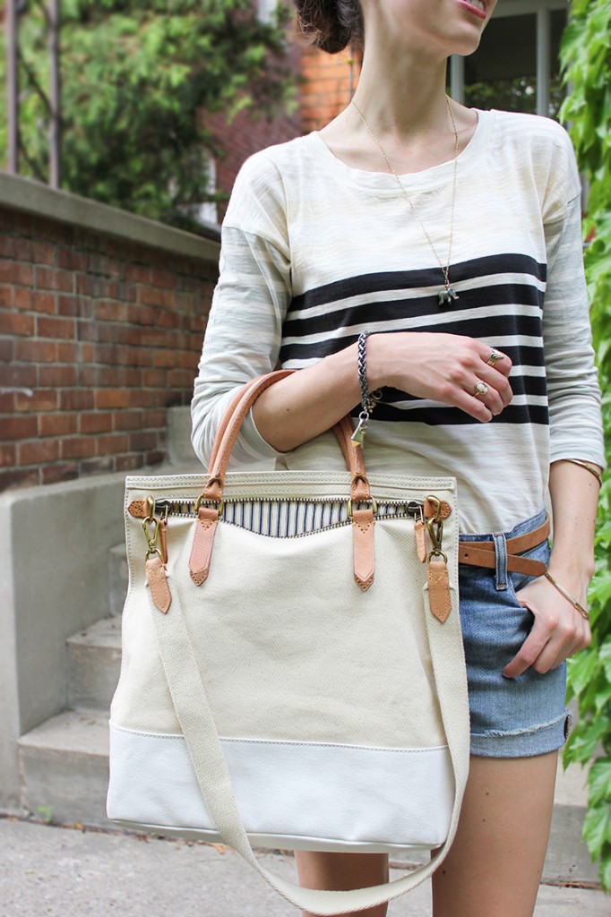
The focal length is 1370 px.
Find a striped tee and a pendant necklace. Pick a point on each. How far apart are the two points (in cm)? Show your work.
Striped tee: at (393, 279), depth ≈ 143.7 cm
Pendant necklace: at (445, 269), depth ≈ 143.5 cm
Difference in the image plane ≈ 5.5 cm
Depth difference = 143.7 - 143.5 = 0.2 cm
Distance = √(difference in the image plane² + depth difference²) = √(5.5² + 0.2²) = 5.5 cm
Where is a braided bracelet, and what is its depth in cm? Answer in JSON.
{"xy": [365, 390], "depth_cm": 139.2}
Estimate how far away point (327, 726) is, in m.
1.349
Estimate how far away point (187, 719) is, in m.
1.358
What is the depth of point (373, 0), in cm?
150.8
